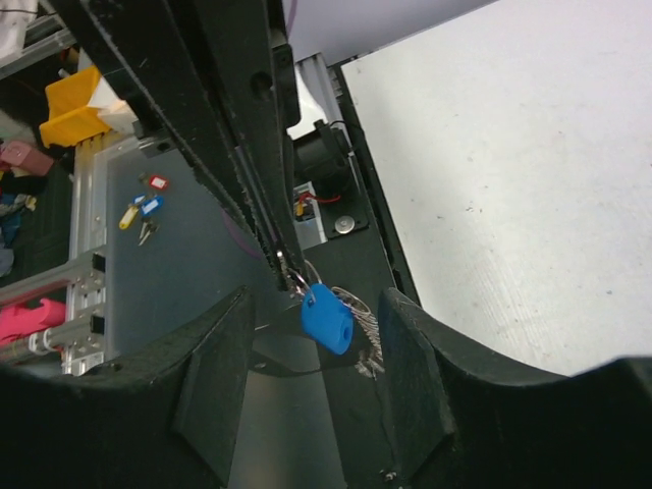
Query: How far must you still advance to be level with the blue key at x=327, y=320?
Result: 0.009 m
